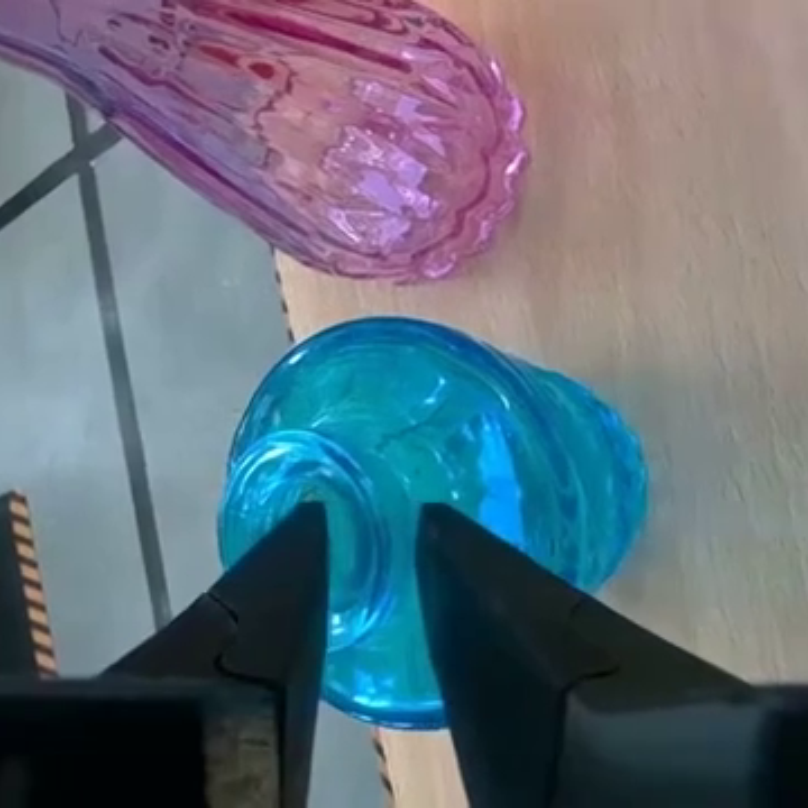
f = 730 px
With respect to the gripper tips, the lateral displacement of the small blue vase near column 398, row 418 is 3 millimetres to the right.
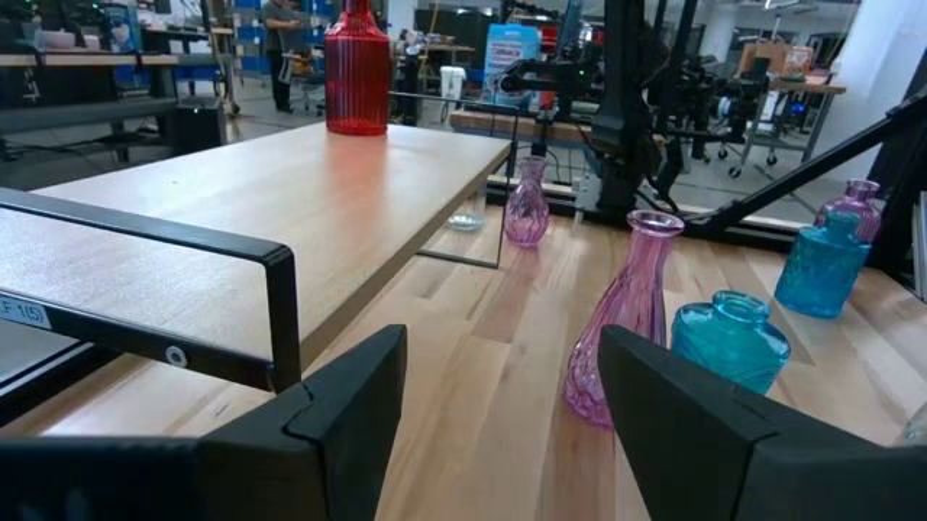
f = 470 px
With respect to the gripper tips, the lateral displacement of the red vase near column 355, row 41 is 109 millimetres to the left.
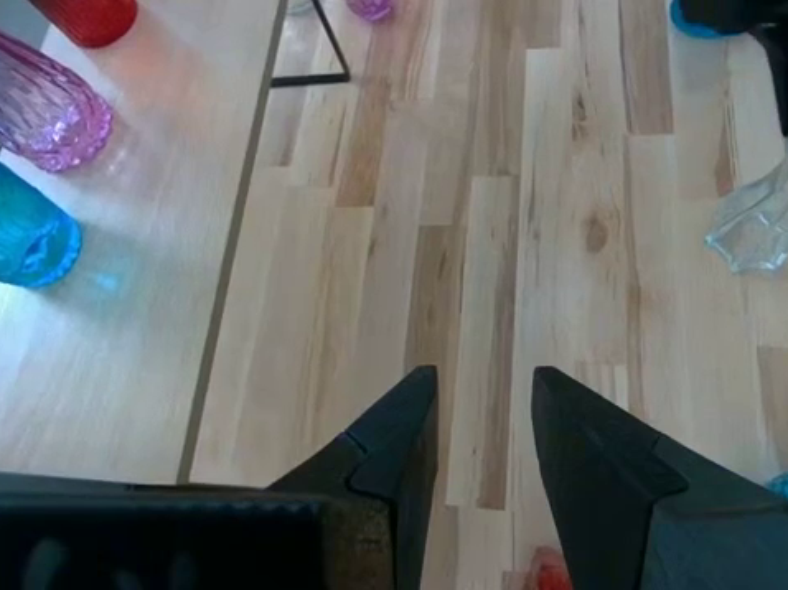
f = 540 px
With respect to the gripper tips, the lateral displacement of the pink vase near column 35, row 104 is 271 millimetres to the left.
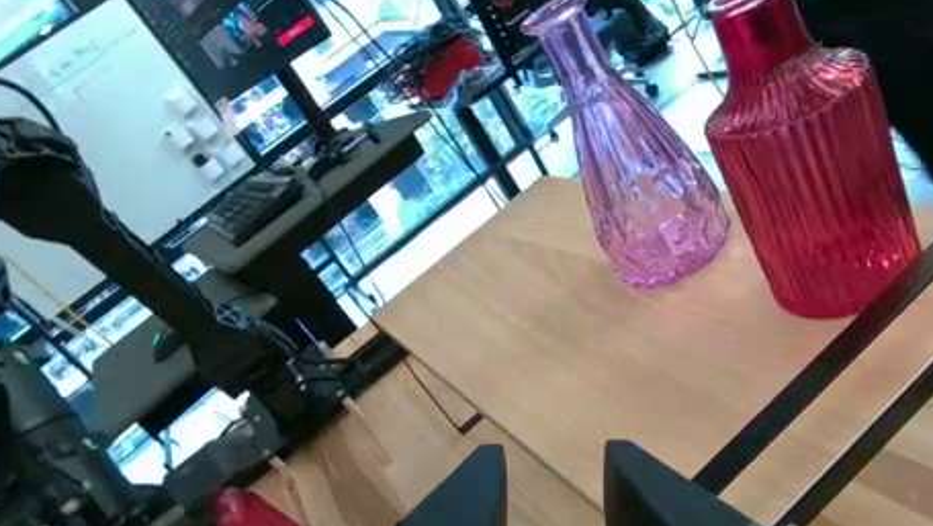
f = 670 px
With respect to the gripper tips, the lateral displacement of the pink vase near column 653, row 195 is 71 millimetres to the right.
